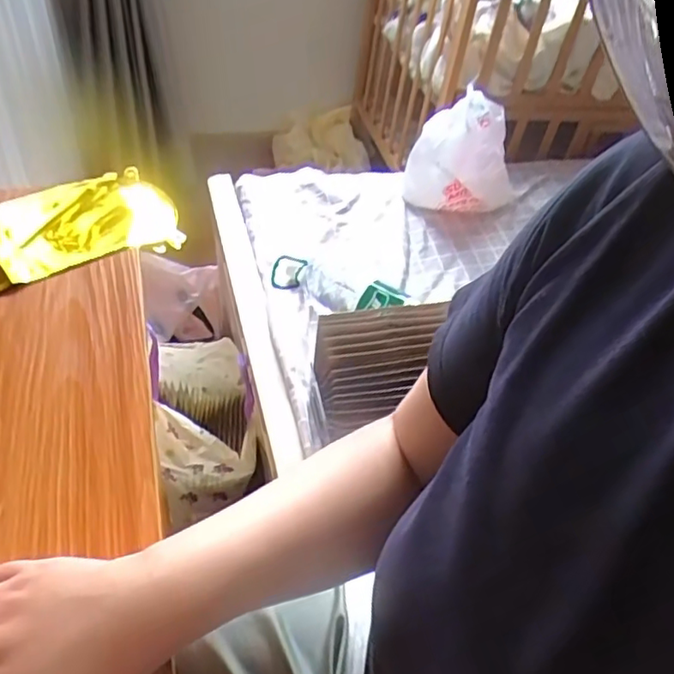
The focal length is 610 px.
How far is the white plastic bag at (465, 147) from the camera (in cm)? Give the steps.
Edges: (469, 83), (469, 212)
Actual size: about 26.3 cm
Apparent size = 212 - 83 = 129 px
Depth = focal length * actual size / apparent size = 610 * 26.3 / 129 = 124.4 cm
